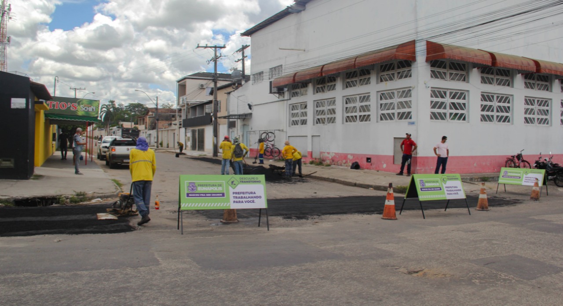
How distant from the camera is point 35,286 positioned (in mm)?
4602

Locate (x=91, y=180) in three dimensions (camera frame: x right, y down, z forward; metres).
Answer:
(-6.79, 0.97, 14.66)

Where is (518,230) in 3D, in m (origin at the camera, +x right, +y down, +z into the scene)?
(4.77, 1.56, 8.26)

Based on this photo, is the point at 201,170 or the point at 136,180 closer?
the point at 136,180

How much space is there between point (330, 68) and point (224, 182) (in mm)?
14951

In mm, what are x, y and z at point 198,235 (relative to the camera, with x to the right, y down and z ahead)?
(-1545, 1537, 7645)

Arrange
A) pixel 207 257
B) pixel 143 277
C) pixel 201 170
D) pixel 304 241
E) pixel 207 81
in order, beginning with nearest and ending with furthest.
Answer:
pixel 143 277
pixel 207 257
pixel 304 241
pixel 201 170
pixel 207 81

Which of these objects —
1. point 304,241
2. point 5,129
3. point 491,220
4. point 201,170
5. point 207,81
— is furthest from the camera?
point 207,81

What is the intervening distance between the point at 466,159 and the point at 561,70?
298 inches

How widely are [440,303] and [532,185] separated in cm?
1140

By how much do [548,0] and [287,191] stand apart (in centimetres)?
1699

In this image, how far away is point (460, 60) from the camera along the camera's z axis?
58.6 ft

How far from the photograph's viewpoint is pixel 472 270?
5.59m

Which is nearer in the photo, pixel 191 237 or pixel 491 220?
pixel 191 237

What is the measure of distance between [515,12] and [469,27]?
6.35 meters

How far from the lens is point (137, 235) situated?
7.52m

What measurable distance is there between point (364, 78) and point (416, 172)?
5.86 metres

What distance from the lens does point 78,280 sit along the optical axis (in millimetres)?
4855

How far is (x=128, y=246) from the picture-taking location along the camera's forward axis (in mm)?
6590

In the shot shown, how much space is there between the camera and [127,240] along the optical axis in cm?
701

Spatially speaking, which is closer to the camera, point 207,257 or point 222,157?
point 207,257

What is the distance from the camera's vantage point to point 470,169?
1947 centimetres

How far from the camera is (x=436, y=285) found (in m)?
5.00
